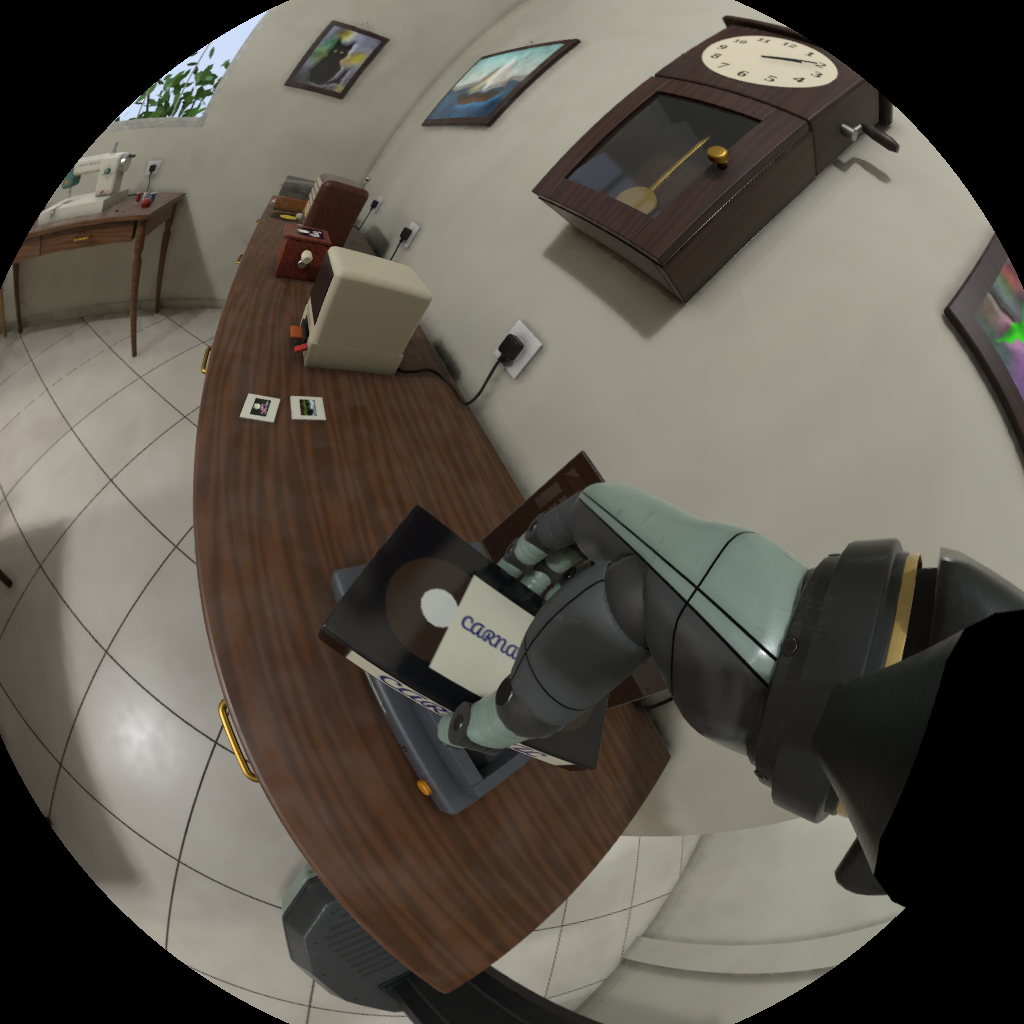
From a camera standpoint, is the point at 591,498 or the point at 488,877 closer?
the point at 591,498

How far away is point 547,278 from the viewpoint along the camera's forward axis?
0.501 m

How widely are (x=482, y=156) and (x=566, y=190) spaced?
0.602 m

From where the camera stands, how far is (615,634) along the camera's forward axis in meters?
0.083

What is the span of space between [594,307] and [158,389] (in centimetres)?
180.3

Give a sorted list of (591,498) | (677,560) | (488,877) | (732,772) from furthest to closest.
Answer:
(732,772)
(488,877)
(591,498)
(677,560)

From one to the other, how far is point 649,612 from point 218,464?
419 mm

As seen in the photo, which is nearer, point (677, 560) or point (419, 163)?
point (677, 560)

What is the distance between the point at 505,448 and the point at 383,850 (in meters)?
0.612

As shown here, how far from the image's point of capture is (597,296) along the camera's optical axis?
1.463 ft

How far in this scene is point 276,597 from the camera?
253mm

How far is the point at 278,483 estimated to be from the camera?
31.5cm

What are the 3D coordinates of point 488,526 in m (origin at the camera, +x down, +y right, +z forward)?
(0.021, -0.034, 0.481)

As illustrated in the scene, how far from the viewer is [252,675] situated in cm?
20.0

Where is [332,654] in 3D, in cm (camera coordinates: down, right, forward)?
(13.0, -16.4, 25.9)

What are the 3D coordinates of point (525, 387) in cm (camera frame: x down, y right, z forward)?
(-22.0, 2.4, 56.6)

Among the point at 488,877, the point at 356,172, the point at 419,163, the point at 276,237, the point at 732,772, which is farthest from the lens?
the point at 356,172

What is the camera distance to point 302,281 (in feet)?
1.854

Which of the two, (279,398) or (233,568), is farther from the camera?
(279,398)

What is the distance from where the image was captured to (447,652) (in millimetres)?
166

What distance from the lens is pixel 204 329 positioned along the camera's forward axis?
114.7 centimetres

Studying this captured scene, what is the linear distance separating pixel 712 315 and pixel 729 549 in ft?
1.437

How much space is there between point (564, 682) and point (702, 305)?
18.88 inches
